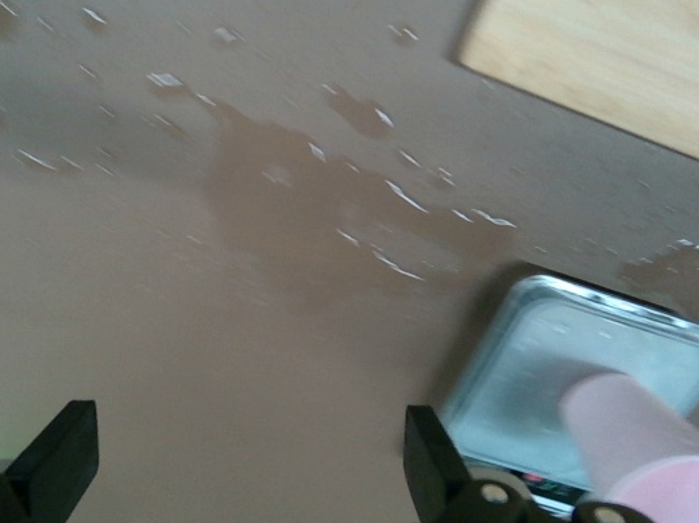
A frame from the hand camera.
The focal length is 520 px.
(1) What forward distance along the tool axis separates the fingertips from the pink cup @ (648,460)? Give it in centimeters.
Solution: 11.4 centimeters
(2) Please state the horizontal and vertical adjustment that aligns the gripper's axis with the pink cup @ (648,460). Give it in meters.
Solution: 0.209 meters to the right, 0.071 meters down
